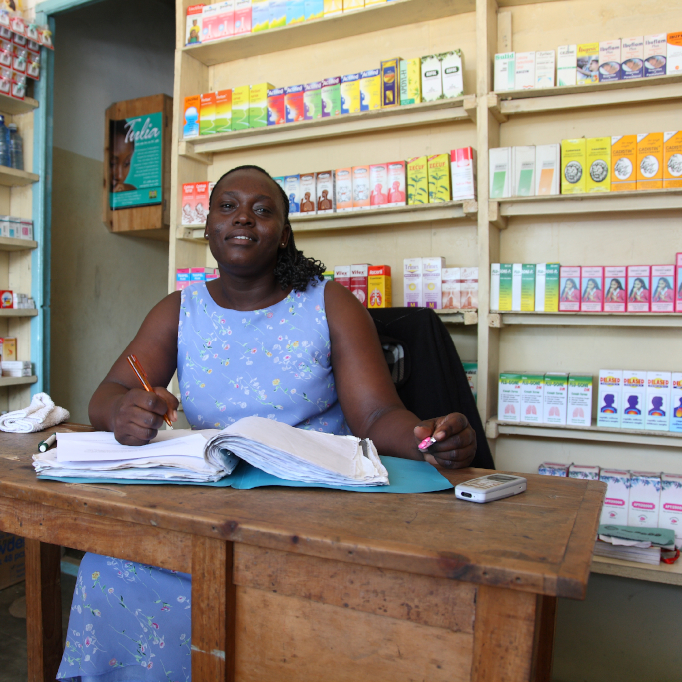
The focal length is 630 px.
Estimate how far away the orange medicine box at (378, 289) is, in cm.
278.3
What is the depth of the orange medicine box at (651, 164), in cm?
230.7
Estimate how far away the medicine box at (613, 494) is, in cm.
238.1
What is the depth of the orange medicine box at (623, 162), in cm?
233.8
